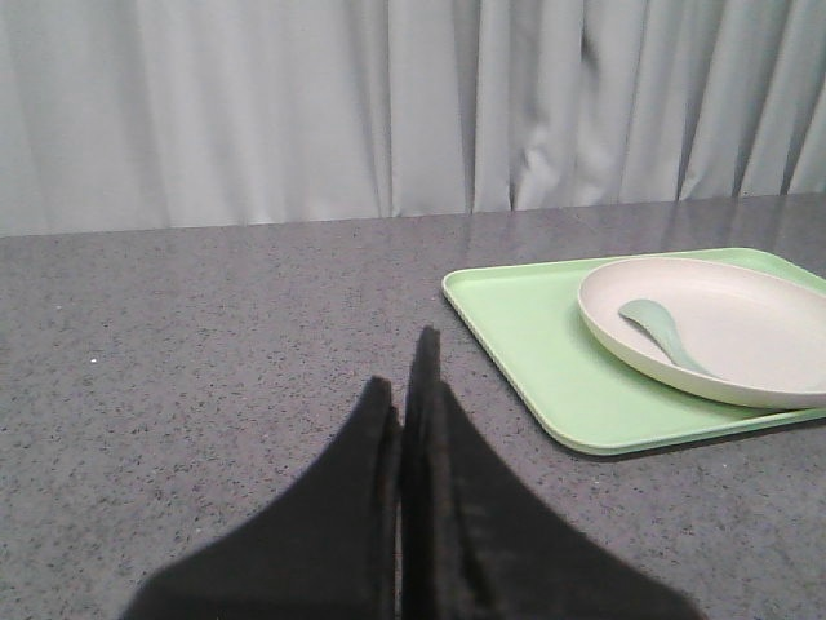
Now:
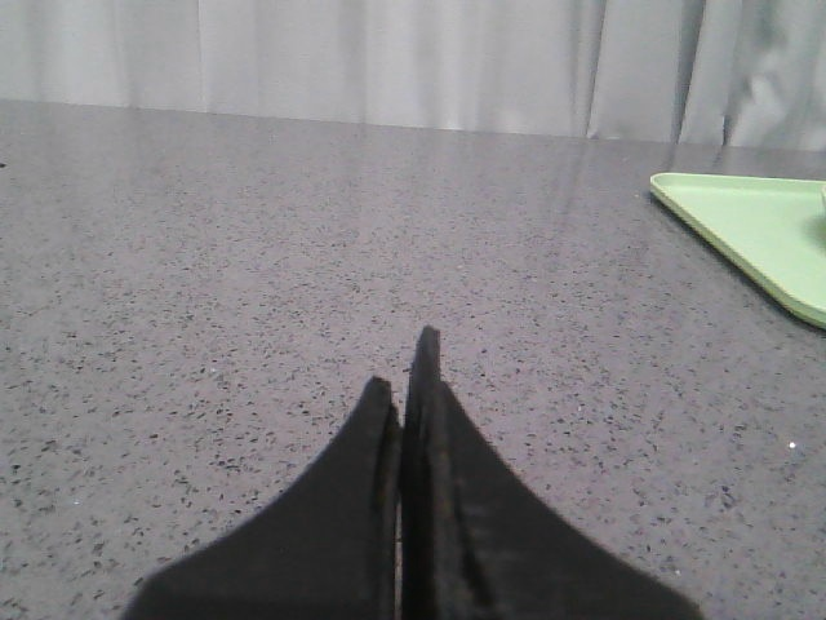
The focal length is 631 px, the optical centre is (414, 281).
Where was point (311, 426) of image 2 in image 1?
out of view
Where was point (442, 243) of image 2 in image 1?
[247, 404]
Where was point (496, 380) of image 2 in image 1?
hidden
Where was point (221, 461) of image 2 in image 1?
out of view
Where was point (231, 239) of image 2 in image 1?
[20, 445]
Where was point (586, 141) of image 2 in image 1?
[391, 222]
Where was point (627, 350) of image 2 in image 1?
hidden
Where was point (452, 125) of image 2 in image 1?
[261, 219]
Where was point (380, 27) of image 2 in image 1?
[170, 135]
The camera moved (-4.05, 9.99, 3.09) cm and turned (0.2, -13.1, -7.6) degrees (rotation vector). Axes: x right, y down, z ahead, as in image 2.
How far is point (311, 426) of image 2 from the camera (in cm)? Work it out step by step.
Same point in image 1: out of view, so can't triangulate
Depth by eye ≈ 23.7 cm
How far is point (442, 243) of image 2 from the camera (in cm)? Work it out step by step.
Same point in image 1: (247, 404)
Lens distortion: small
Corrected for the turn = (247, 404) rotated by (-0.2, 13.1, 7.6) degrees = (380, 389)
Disparity in y = 389 - 243 = 146 px
Pixels from centre = 389 - 281 = 108 px
Depth = (focal length × move down - pixels from centre × move ahead) / disparity = (631 × 9.99 - 108 × 3.09) / 146 = (6303.69 - 333.72) / 146 = 5969.97 / 146 = 40.9 cm
